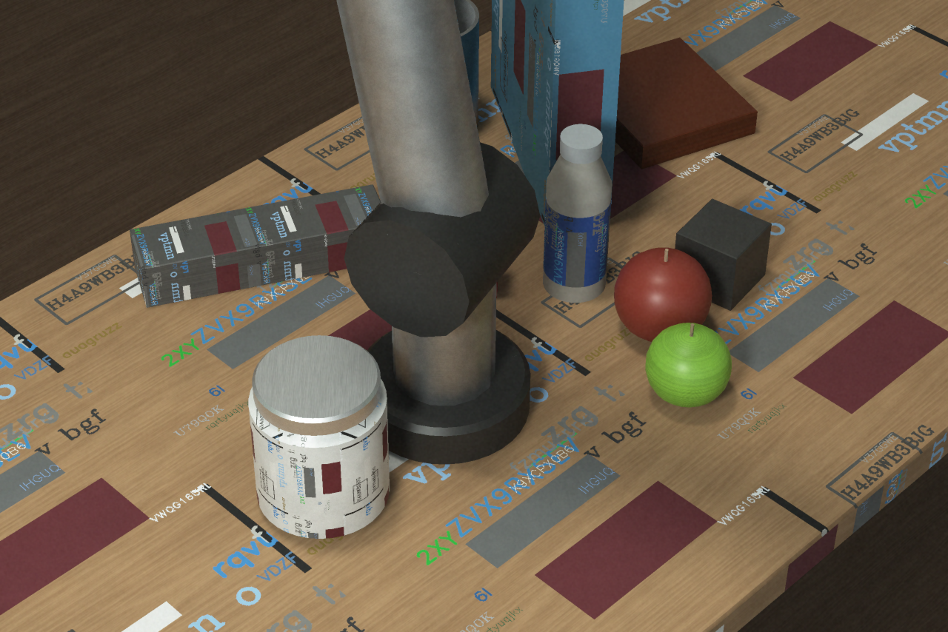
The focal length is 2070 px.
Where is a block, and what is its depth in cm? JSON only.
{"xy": [726, 249], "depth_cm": 150.1}
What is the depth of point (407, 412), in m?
1.395
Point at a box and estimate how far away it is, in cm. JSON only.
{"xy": [248, 246], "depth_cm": 152.2}
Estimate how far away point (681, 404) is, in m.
1.431
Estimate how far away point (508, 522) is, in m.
1.367
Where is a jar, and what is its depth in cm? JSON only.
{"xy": [319, 436], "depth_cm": 129.2}
